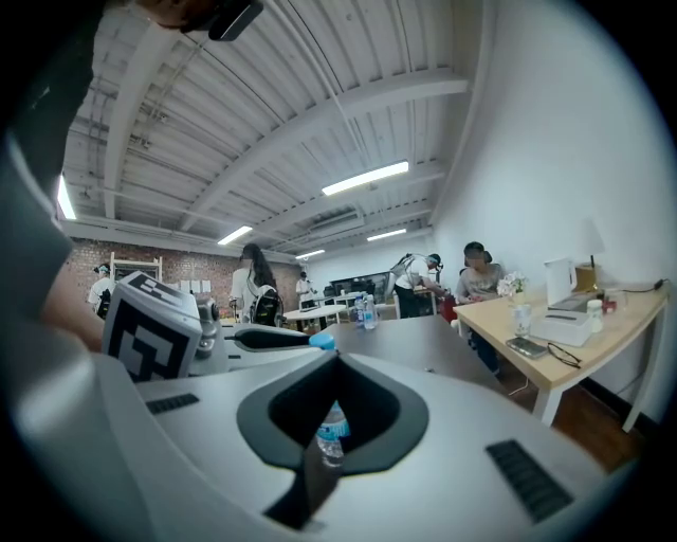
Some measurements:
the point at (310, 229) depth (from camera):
4.58 meters
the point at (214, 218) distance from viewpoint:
2.77 meters
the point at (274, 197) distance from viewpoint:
3.09 meters
